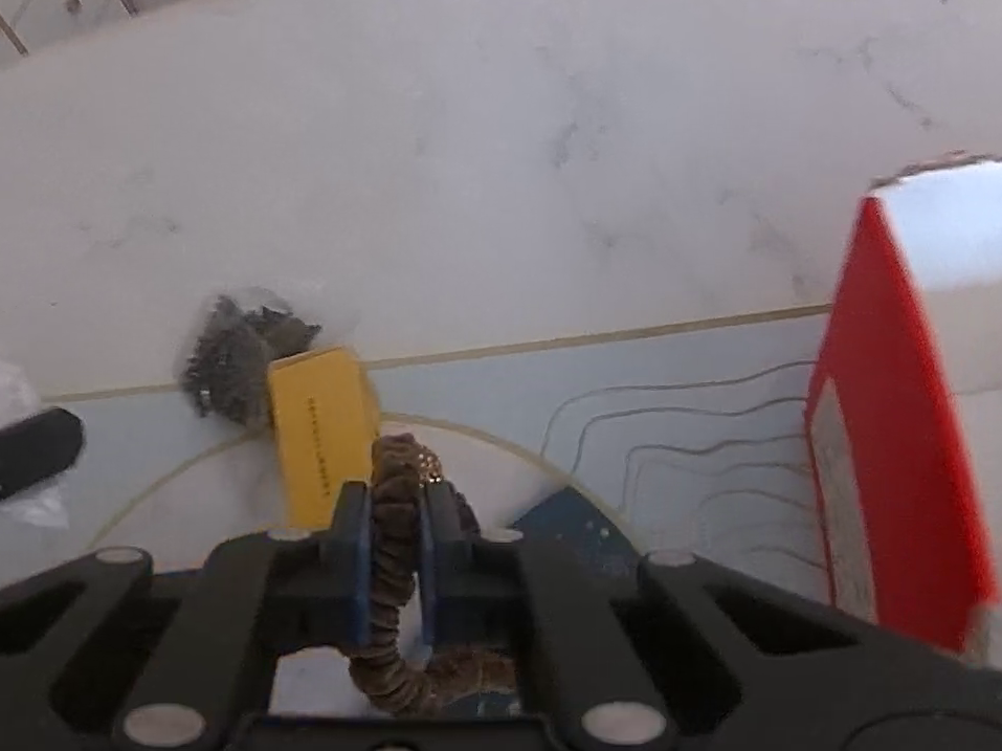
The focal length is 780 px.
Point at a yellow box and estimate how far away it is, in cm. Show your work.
Location: (323, 400)
Opposite edges: (278, 447), (377, 429)
Apparent size = √((377 - 278)² + (447 - 429)²) = 101 px
Real size ≈ 3.3 cm
Distance from the camera = focal length · real size / apparent size = 780 · 3.3 / 101 = 25.5 cm
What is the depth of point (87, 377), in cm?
33.2
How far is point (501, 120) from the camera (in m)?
0.34
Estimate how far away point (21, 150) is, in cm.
45.9
